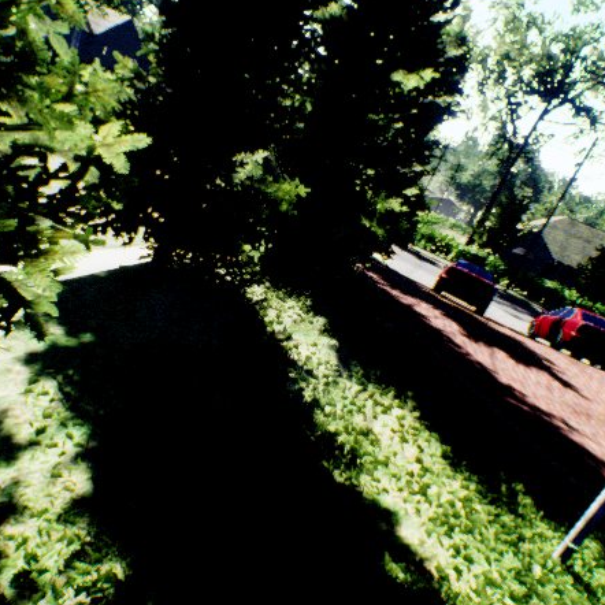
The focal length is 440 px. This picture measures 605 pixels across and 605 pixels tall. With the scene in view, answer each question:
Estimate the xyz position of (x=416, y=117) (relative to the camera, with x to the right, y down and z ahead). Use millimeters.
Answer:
(4268, -7055, 16382)

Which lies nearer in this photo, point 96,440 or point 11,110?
point 11,110

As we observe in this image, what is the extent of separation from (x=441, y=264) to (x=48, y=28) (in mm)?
33735

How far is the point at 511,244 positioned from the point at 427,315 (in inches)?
1035

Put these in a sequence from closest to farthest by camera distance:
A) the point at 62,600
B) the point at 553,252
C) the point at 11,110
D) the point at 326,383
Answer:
the point at 62,600, the point at 11,110, the point at 326,383, the point at 553,252

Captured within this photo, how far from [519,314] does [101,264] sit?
25229mm

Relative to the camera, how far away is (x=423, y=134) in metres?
21.5

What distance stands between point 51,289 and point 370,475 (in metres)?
3.90

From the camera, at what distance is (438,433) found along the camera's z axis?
6.15 m

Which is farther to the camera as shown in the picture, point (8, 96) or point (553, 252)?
point (553, 252)

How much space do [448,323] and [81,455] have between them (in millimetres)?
9003

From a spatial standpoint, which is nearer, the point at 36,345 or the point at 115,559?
the point at 115,559

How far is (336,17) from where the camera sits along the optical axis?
395 inches

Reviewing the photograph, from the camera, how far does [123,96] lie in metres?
6.61

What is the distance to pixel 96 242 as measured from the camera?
3709 mm

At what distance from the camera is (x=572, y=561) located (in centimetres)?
452

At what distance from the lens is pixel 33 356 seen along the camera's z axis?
15.9 feet

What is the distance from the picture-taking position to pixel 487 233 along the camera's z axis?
32908 mm

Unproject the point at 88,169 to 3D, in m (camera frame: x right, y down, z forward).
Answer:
(-1.76, -1.10, 3.42)

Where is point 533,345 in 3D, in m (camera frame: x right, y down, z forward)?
(6.34, 1.13, 12.62)

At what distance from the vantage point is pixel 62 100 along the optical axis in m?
3.92

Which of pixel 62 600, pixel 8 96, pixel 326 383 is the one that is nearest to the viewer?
pixel 8 96

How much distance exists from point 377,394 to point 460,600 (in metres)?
3.14
